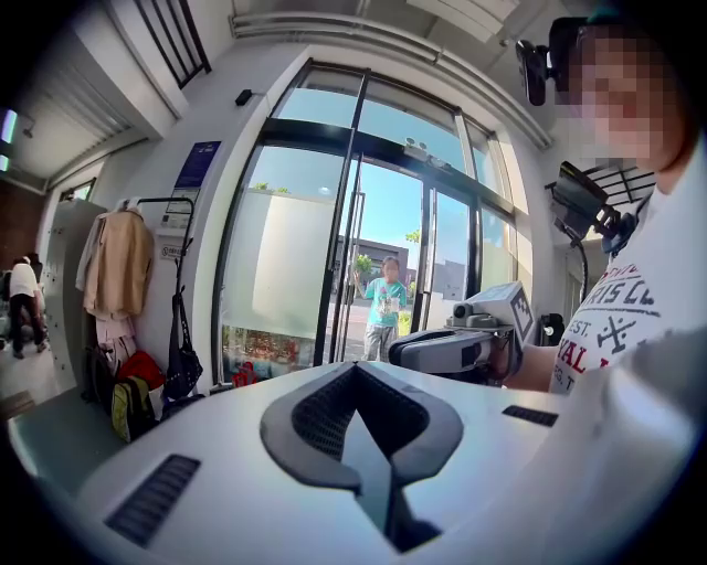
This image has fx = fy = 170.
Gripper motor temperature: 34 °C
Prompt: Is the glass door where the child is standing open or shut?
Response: The glass door is open.

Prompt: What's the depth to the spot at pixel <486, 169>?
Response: 176 centimetres.

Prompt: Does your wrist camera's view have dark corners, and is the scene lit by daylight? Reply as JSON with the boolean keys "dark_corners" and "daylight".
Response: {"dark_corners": true, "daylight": true}

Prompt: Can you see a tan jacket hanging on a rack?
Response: Yes, a tan jacket is hanging on a rack on the left.

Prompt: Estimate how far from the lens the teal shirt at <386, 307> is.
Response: 151 centimetres.

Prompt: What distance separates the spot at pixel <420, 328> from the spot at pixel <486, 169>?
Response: 247 centimetres.

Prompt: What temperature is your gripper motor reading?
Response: My gripper motor is reading 34 °C.

